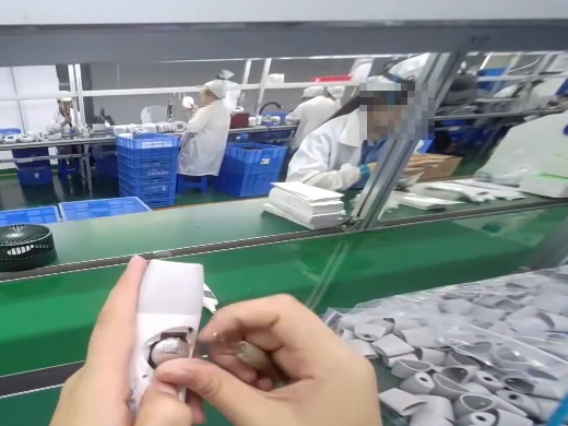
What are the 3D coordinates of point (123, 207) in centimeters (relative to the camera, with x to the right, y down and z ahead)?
(-77.0, -8.9, 175.7)

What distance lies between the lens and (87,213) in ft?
5.382

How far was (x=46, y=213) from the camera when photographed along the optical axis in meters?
1.516

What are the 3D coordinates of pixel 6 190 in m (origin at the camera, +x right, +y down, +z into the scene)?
(-3.913, -0.706, 4.382)

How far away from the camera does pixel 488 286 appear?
708 millimetres

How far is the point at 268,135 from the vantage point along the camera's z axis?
6405mm

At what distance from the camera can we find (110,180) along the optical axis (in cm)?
380.6

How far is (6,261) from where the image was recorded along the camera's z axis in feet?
1.878

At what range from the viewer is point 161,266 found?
0.478 ft

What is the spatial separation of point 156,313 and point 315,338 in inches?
2.47

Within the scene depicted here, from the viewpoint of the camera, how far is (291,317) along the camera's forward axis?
0.477 ft

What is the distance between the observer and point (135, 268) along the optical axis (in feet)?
0.462

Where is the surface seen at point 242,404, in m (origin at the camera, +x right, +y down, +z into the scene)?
(-0.009, 0.102, 0.133)
